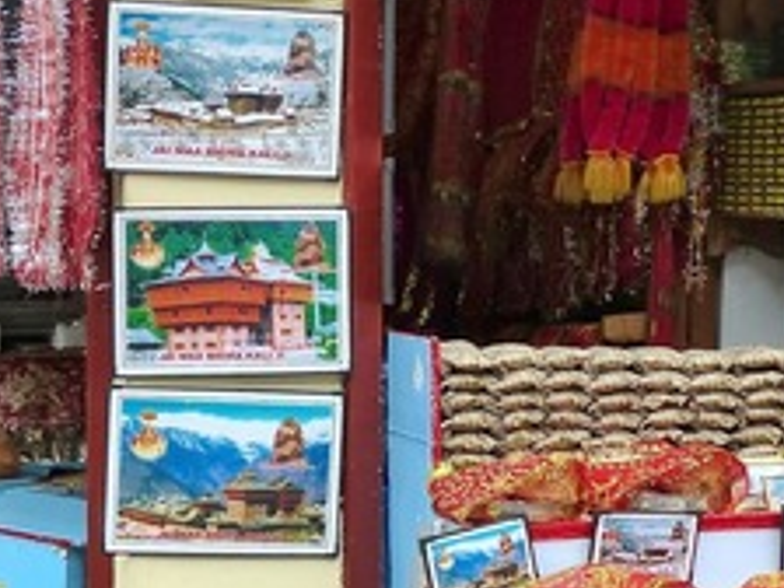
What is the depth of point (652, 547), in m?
3.36
